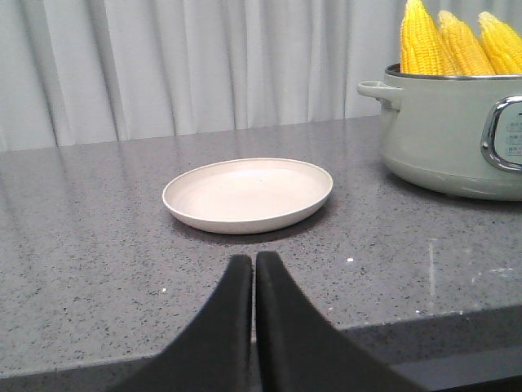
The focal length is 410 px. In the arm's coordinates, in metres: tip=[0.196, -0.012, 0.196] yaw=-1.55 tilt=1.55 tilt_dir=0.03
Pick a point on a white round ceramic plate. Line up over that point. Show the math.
White round ceramic plate: pixel (254, 195)
Spot straight below the gripper: below the image
Error right in the image: about -0.003 m
Error up in the image: about 0.350 m
Image right, in the arm's axes = (cos(yaw), sin(yaw)) = (cos(-1.55), sin(-1.55)) = (0.021, -1.000)
Image up, in the arm's axes = (-sin(yaw), cos(yaw)) = (1.000, 0.021)
Move = error right * image right + error up * image up = -0.003 * (0.021, -1.000) + 0.350 * (1.000, 0.021) = (0.350, 0.010) m
Target = tip + move = (0.196, -0.012) + (0.350, 0.010) = (0.546, -0.002) m
Length of the move = sqrt(0.350^2 + 0.010^2) = 0.350 m
Already lined up (within 0.02 m)? 0.350 >= 0.02, so no
